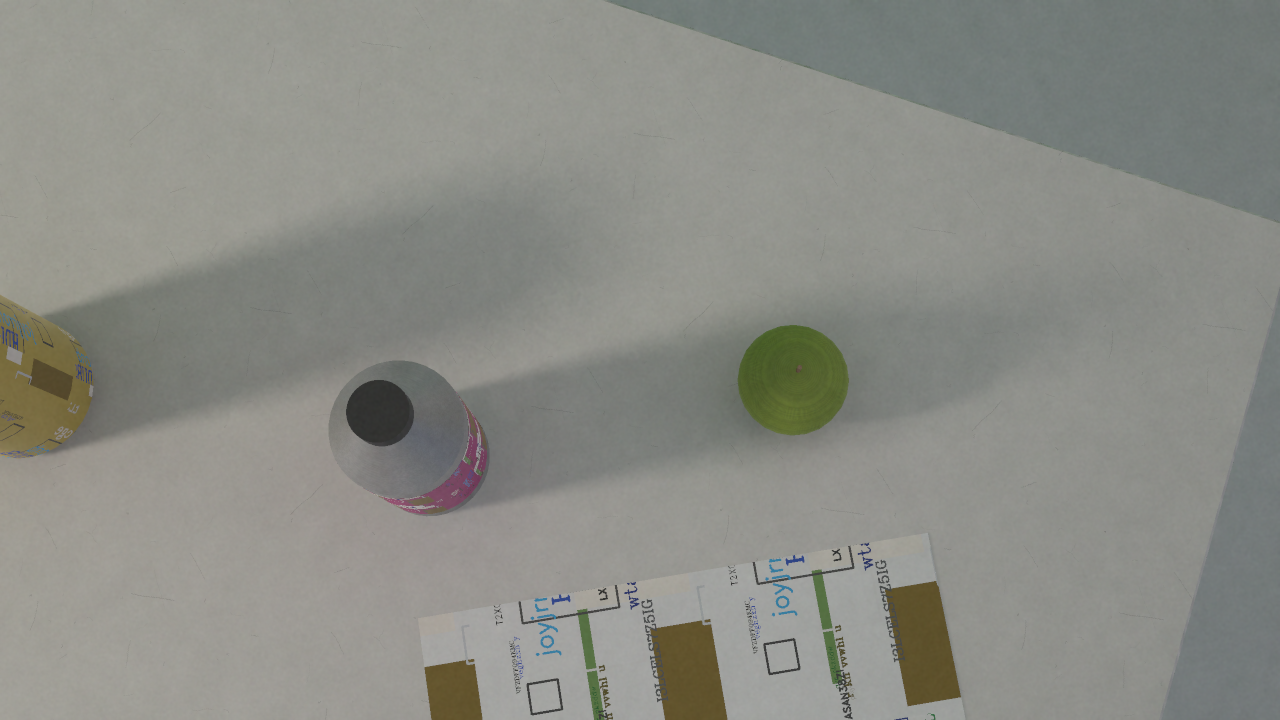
what depth is the bottle at (409, 438) at
Use mm. 707 mm
Tell me how far into the scene pixel (498, 14) sits, measured from the camera. Use mm. 907 mm
At what distance from the camera does pixel (689, 610) appear in mm? 835 mm
How far is pixel (718, 703) from me, looking through this camera in mm? 825 mm
At what distance from the camera does pixel (896, 581) appear in mm? 838 mm
Find the distance between pixel (444, 509) and the camera. Use mm. 827 mm
Tell me how far into the scene pixel (764, 565) sits, measured from the camera. Use mm. 840 mm
